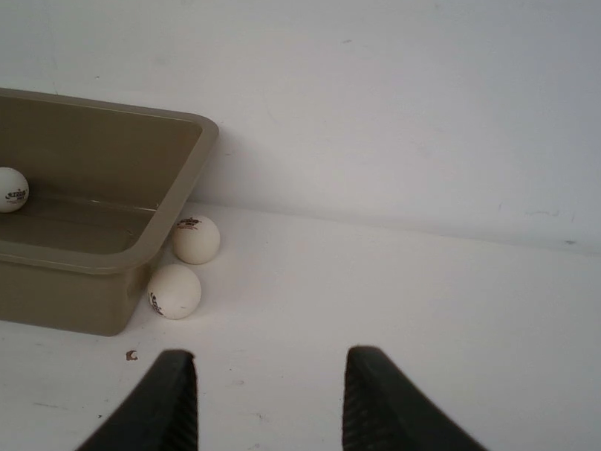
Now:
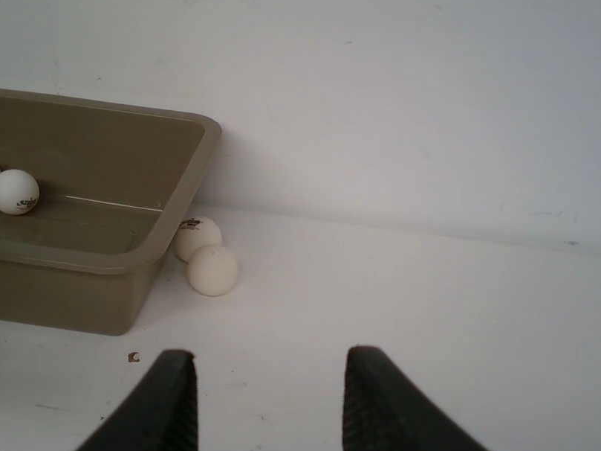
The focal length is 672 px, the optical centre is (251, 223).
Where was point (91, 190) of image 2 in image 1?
[89, 188]
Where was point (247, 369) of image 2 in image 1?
[245, 368]
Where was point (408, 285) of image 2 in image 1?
[406, 284]
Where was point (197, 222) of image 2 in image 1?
[195, 221]
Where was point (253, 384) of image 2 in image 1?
[251, 383]
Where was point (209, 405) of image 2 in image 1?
[207, 404]
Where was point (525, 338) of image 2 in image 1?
[523, 338]
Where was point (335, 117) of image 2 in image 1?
[333, 116]
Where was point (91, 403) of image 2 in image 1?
[88, 402]
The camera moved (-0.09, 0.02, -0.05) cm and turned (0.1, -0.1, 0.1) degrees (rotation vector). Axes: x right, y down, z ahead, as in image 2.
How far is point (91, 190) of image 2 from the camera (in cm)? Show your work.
Same point in image 1: (89, 188)
Lens distortion: small
With the camera's turn undone = (89, 188) rotated by (-0.1, 0.1, -0.1) degrees = (90, 189)
Disparity in x = 90 - 91 = -1 px, too small to triangulate
Depth ~ 64.2 cm
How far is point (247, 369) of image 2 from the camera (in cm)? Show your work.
Same point in image 1: (245, 368)
Lens distortion: small
With the camera's turn undone = (245, 368) rotated by (-0.1, 0.1, -0.1) degrees = (246, 369)
Disparity in x = 246 - 247 = -1 px, too small to triangulate
Depth ~ 47.3 cm
